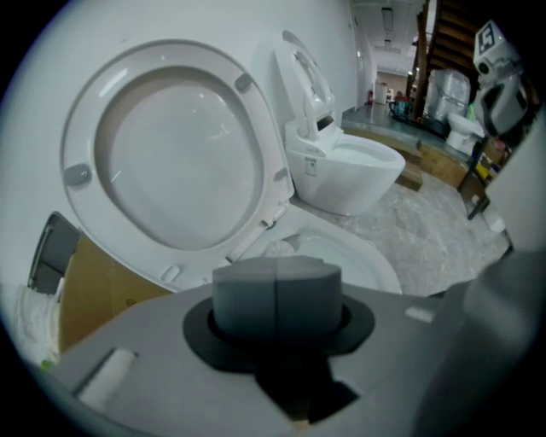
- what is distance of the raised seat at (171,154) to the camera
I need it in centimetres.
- 14.3 centimetres
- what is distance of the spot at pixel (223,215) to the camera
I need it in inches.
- 9.5 inches
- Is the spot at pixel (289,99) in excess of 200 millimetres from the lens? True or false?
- True
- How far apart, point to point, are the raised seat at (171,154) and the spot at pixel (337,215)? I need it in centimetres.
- 86.6 centimetres
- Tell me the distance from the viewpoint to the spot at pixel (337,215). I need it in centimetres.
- 79.3 centimetres
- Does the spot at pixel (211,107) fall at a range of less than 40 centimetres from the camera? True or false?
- True
